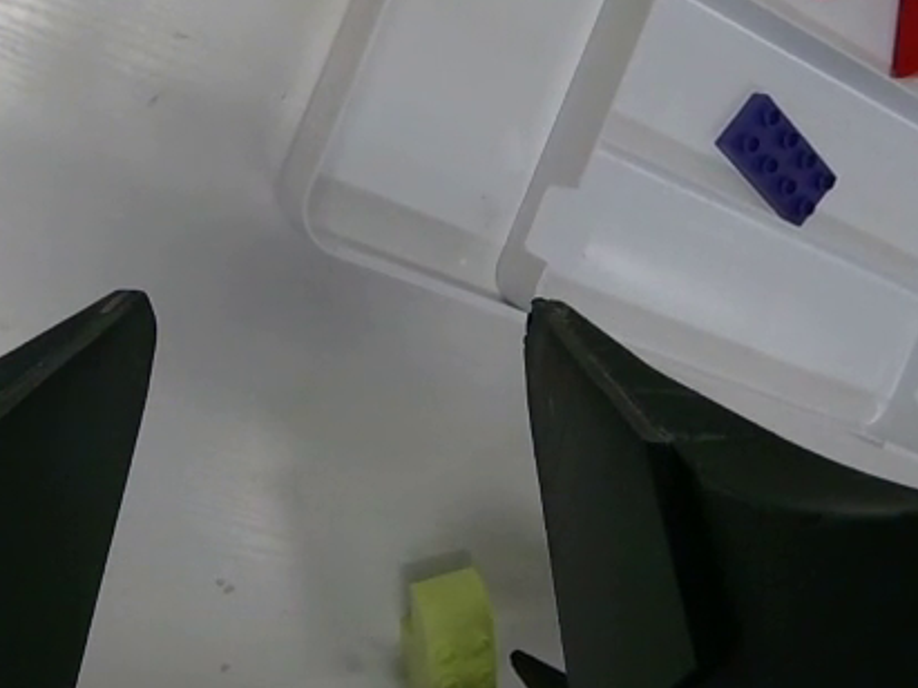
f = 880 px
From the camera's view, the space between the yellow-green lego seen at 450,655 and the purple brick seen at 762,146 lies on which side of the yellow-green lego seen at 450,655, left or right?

right

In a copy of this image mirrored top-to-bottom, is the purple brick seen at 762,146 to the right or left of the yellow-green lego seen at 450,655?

right

